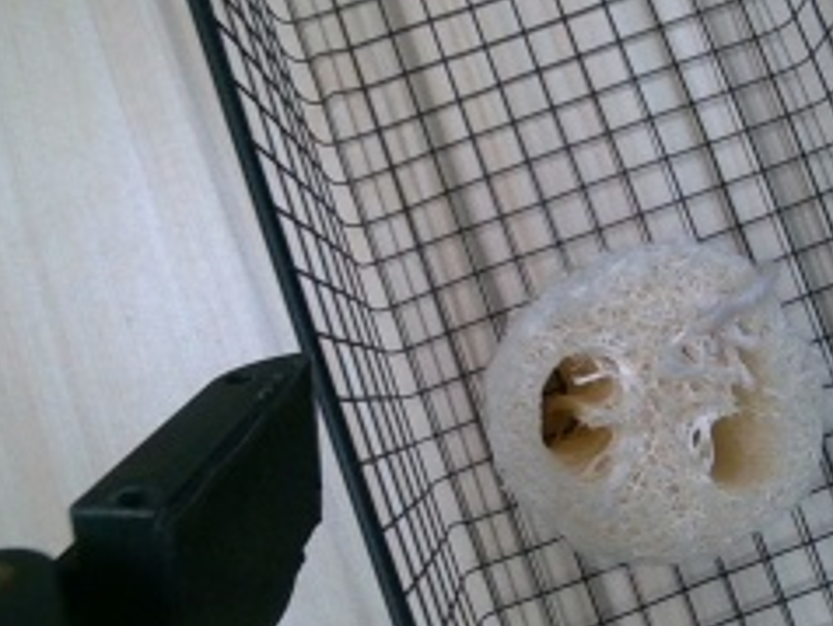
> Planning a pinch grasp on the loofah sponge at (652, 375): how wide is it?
6.0 centimeters
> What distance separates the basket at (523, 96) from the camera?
22.8 centimeters
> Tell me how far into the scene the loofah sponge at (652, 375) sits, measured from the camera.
14.0 centimeters
